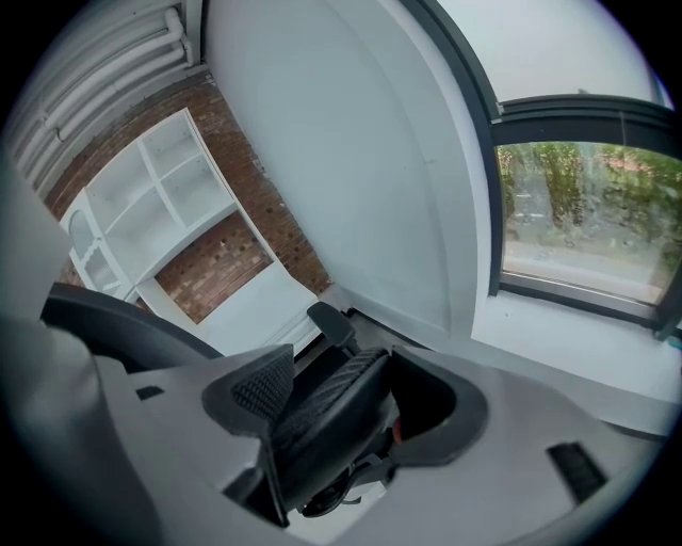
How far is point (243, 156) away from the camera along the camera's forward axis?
86.4 centimetres

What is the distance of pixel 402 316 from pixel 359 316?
616 mm

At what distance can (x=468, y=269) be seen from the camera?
380 millimetres

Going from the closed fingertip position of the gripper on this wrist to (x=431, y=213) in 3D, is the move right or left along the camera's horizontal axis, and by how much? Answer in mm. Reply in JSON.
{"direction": "right", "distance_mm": 235}

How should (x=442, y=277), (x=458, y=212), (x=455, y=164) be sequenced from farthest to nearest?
(x=442, y=277) > (x=458, y=212) > (x=455, y=164)

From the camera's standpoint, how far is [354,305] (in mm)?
1433

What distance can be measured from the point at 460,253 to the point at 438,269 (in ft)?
0.346

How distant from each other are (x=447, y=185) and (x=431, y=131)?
118 millimetres

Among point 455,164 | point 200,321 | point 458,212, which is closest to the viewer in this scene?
point 455,164

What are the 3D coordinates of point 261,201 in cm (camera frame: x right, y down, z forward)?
(-56.0, -49.0, 100.3)

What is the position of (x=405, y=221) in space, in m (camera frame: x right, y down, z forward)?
(0.188, -0.150, 0.454)

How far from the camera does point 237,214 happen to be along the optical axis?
3.046 feet

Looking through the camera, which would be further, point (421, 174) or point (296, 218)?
point (296, 218)

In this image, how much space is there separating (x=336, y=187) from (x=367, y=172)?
178 mm

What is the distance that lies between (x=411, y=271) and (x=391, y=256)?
0.096 m

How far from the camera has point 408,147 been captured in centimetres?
30.0

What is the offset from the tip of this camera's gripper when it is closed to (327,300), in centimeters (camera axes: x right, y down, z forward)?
(-12.7, 20.6, 133.8)

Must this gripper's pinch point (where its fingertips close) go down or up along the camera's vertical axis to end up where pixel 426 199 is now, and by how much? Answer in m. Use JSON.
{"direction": "up", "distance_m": 0.232}

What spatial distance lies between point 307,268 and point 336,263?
30.2cm

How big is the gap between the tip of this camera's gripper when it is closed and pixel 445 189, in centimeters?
39.0

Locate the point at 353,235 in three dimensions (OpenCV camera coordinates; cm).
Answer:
(4.9, -16.5, 72.0)

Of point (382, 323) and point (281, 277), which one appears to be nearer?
point (281, 277)

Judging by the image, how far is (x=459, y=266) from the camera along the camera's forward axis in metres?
0.397

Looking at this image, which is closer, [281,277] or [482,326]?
[482,326]

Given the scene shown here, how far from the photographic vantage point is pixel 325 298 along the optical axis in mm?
1427

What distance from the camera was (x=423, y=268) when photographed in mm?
517

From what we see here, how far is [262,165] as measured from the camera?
94.7cm
